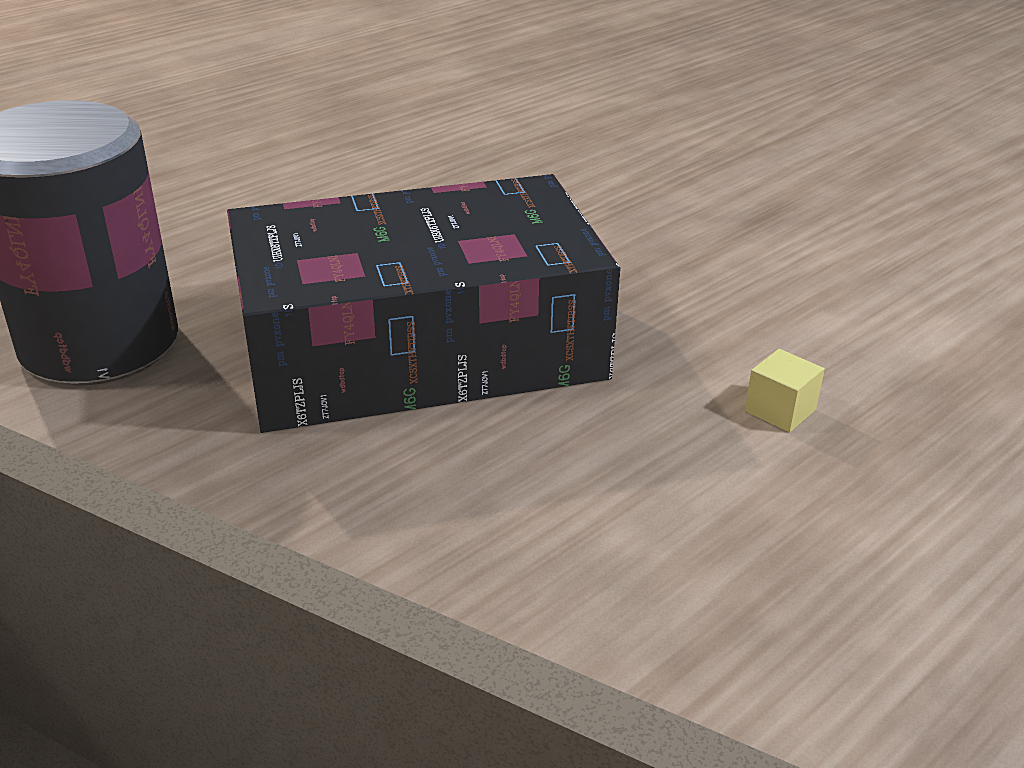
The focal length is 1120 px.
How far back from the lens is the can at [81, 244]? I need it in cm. Approximately 46.8 centimeters
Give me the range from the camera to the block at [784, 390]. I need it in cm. Approximately 47.9 centimeters
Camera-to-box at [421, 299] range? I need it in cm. Approximately 46.6 centimeters
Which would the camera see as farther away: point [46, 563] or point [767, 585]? Point [767, 585]
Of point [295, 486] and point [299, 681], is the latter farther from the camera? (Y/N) N
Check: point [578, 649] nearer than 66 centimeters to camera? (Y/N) Y
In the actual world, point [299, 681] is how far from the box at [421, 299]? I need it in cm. Approximately 23.4 centimeters
